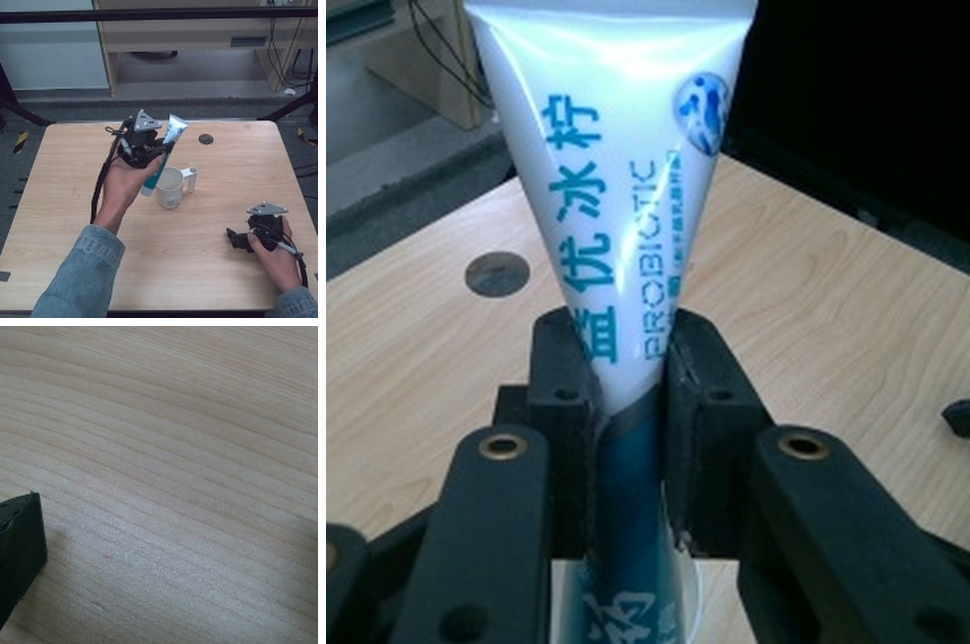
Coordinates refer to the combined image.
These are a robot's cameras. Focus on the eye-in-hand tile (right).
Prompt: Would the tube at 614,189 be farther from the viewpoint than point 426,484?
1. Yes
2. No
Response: 2. No

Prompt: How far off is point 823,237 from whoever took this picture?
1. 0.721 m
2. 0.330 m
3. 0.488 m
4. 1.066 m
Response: 3. 0.488 m

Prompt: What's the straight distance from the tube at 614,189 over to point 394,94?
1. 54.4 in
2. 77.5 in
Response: 2. 77.5 in

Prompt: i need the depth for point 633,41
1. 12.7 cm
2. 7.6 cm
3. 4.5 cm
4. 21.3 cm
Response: 2. 7.6 cm

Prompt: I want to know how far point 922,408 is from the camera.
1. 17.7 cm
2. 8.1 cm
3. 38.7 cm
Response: 3. 38.7 cm

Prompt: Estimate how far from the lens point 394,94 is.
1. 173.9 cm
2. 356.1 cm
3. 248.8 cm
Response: 1. 173.9 cm

